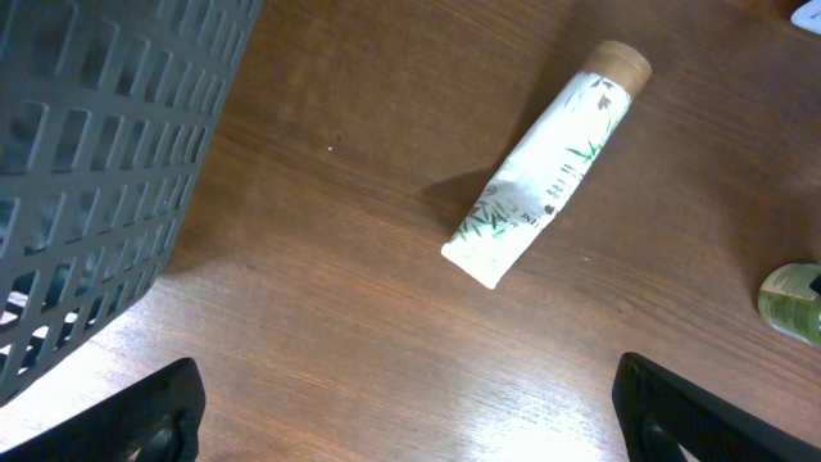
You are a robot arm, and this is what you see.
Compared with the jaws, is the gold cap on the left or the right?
Right
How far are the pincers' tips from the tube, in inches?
10.6 inches
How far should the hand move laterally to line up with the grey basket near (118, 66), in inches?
5.0 inches left
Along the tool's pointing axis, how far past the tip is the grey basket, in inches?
4.8 inches
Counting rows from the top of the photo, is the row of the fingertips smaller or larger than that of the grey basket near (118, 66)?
Larger
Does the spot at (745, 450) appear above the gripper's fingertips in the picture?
No
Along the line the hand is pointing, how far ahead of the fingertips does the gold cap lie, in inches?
10.1 inches
